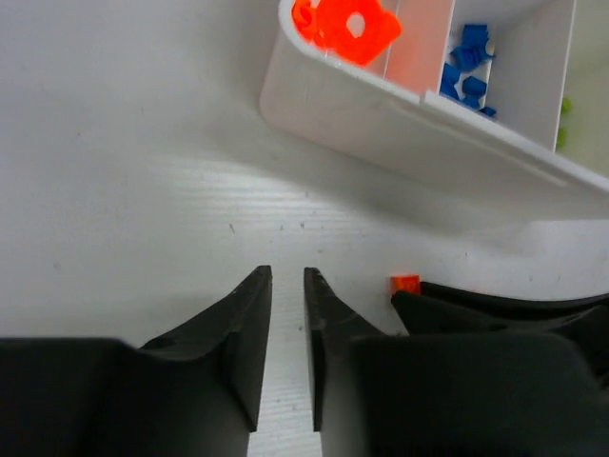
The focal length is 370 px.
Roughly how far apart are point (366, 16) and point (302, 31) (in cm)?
4.0

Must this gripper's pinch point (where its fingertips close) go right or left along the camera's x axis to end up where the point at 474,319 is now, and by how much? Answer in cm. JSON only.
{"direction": "right", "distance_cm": 9.1}

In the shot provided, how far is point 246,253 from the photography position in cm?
21.8

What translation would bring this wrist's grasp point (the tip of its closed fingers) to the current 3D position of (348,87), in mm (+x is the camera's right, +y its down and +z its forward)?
(23, -77, 5)

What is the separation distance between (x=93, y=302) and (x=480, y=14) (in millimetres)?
309

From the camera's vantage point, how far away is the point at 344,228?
241 millimetres

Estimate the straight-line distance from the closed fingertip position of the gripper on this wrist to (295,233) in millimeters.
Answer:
81

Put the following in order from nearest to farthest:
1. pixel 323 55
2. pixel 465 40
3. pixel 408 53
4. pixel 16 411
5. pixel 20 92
pixel 16 411
pixel 323 55
pixel 20 92
pixel 408 53
pixel 465 40

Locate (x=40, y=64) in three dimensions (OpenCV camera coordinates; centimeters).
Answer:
(-13.5, -8.6, 18.7)

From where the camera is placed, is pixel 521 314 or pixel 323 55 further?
pixel 521 314

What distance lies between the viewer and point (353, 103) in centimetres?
16.8

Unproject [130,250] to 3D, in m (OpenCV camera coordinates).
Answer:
(-0.093, 0.009, 0.196)

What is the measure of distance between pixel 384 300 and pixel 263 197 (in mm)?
105

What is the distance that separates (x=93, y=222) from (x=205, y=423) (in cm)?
16.6

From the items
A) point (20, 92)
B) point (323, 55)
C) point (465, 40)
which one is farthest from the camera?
point (465, 40)

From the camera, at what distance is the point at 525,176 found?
7.88 inches

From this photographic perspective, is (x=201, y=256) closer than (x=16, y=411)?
No

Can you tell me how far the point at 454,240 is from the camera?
271mm

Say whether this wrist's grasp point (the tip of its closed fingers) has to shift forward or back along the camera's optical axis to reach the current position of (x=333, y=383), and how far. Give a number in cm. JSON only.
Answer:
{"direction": "back", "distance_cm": 10.2}

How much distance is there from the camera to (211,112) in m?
0.216

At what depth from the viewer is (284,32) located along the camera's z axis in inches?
5.34

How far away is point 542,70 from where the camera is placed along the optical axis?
0.235 m

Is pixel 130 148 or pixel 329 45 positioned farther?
pixel 329 45

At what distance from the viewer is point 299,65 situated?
0.485 ft

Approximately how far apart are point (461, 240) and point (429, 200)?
3.9 cm

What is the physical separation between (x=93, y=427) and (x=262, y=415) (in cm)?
20.4

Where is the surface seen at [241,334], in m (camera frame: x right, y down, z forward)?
(-0.014, 0.022, 0.080)
